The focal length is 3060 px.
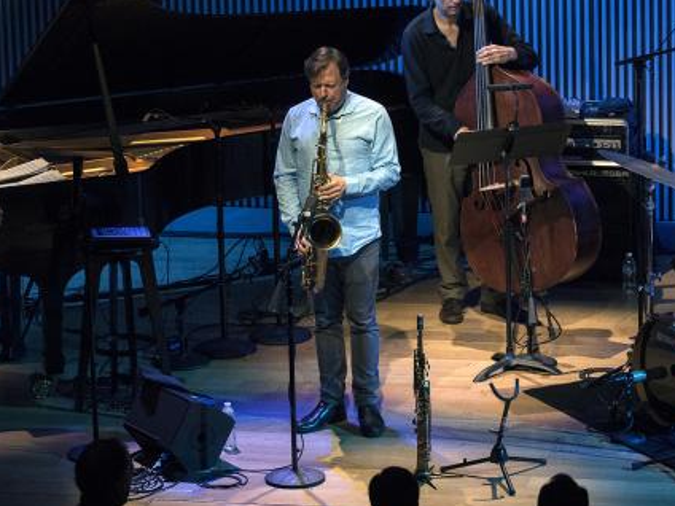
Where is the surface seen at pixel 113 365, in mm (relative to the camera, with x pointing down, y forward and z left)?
(524, 14289, 1044)

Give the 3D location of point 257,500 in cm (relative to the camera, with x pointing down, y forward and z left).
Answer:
(93, 1151, 30)

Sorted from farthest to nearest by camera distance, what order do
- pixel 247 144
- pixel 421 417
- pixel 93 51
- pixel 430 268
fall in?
pixel 430 268
pixel 247 144
pixel 93 51
pixel 421 417

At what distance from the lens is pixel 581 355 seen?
1537 cm

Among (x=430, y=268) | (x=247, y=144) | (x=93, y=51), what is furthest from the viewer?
(x=430, y=268)

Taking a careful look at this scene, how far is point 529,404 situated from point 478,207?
206 cm

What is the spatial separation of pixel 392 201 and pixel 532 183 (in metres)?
4.65

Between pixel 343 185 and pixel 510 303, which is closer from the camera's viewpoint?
pixel 343 185

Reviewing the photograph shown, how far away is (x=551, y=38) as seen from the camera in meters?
21.2

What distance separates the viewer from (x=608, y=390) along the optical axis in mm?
14003

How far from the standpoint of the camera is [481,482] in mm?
11668

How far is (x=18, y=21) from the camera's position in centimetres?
2387

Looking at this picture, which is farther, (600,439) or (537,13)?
(537,13)

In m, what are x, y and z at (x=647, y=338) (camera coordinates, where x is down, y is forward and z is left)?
(0.36, 12.84, -1.30)

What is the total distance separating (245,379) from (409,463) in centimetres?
277

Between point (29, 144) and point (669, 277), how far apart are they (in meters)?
4.86

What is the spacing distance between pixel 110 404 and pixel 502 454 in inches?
114

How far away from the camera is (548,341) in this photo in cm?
1603

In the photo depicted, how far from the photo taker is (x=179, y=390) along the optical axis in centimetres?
1212

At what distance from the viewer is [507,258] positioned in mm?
14291

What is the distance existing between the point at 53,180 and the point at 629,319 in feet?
13.3

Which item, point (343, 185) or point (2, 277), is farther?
point (2, 277)

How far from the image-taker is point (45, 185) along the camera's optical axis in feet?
45.5
